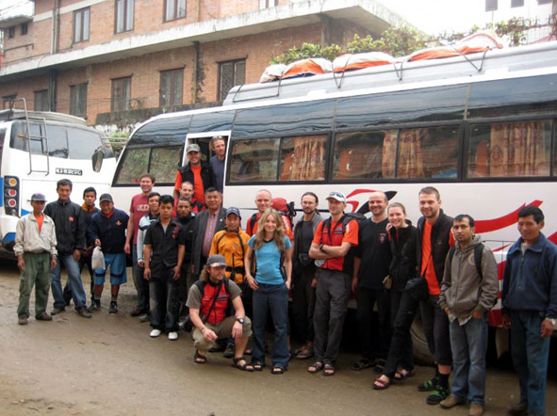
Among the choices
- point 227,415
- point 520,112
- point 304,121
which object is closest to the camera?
point 227,415

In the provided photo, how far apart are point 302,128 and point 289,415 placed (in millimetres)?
3666

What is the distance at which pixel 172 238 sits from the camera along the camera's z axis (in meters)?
7.24

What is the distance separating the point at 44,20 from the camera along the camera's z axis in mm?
26109

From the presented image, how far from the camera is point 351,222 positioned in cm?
594

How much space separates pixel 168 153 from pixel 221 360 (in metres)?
3.65

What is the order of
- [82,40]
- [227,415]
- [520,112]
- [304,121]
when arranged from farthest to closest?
[82,40] > [304,121] > [520,112] > [227,415]

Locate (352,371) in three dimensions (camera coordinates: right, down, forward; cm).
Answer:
(78, 172, 605)

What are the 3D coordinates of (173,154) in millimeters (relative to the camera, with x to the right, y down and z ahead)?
(-1582, -805, 8670)

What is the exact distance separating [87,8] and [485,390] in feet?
78.5

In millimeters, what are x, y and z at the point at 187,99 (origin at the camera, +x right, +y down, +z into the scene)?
(-3335, -3972, 20916)

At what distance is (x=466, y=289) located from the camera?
4842 millimetres

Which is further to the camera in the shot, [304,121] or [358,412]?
[304,121]

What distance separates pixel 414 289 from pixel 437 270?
0.28 metres

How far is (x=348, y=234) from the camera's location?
19.3 ft

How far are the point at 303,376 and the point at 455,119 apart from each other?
312 centimetres

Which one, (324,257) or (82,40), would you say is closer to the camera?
(324,257)

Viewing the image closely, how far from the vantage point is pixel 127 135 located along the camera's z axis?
64.1 feet

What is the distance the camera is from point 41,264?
7498 mm

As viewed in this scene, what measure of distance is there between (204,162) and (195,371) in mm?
3119

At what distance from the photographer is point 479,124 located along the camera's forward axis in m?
5.90

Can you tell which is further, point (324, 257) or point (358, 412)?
point (324, 257)

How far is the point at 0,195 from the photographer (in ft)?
35.6
